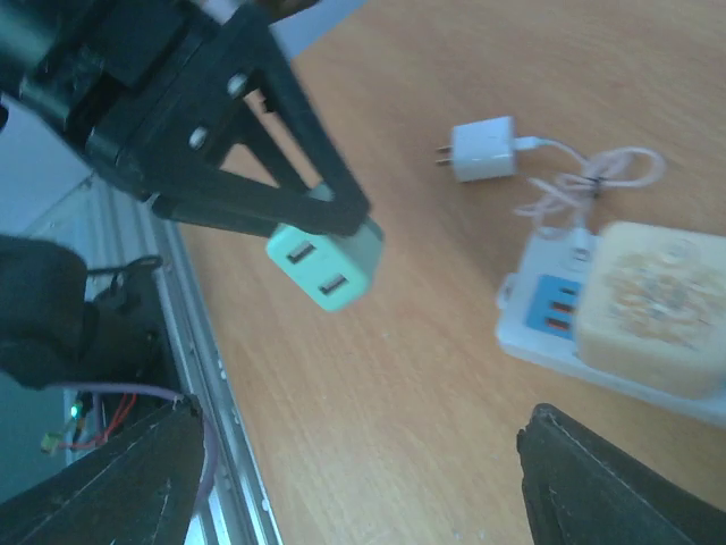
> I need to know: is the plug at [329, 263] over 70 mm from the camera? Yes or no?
yes
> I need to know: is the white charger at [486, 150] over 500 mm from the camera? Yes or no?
no
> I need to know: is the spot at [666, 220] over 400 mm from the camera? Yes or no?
no
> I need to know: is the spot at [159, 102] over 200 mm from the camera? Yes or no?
no
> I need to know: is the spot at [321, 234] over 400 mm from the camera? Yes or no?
no
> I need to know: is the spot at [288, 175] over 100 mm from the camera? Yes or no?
yes
